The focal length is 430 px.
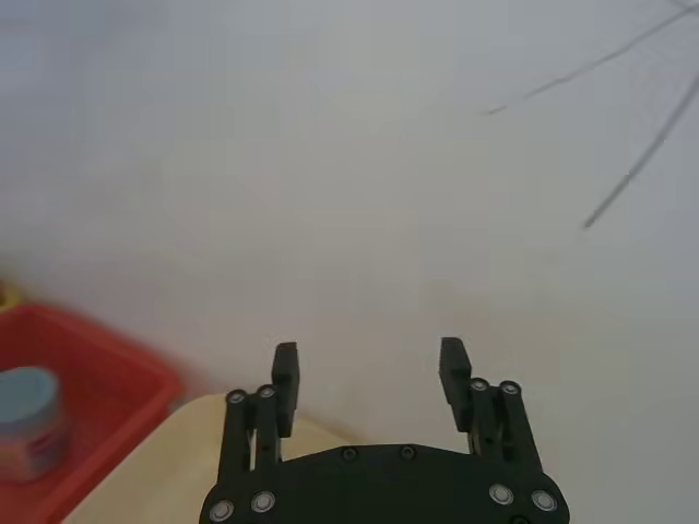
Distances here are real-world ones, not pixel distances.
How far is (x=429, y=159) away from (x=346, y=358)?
0.161 metres

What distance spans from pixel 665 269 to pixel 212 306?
1.028 ft

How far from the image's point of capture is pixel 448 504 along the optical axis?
0.320ft

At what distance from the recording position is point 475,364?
281mm

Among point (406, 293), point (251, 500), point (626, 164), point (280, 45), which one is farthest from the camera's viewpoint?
point (406, 293)

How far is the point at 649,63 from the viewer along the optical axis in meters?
0.189

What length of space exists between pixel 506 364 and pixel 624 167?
0.439 ft

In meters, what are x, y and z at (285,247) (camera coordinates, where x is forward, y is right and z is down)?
(0.301, -0.046, -0.010)

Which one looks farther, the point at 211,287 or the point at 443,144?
the point at 211,287

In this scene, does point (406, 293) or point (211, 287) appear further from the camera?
point (211, 287)

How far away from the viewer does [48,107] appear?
13.31 inches

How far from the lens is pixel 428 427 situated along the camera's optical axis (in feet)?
1.047

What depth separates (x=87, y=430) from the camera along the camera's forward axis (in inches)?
14.64

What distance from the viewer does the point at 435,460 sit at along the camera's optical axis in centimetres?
11.0

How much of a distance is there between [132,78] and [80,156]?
0.321 feet

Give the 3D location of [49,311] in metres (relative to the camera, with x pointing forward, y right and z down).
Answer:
(0.390, -0.277, 0.045)

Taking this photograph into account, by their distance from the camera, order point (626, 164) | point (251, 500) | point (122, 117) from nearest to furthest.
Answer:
point (251, 500) → point (626, 164) → point (122, 117)

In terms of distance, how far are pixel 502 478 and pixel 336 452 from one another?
4.2 cm

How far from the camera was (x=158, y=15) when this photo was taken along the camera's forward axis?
26.6 centimetres

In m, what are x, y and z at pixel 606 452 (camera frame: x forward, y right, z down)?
(0.273, 0.164, 0.123)

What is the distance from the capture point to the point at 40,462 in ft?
1.045

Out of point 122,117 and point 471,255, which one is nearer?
point 471,255

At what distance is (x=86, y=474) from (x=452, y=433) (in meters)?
0.247
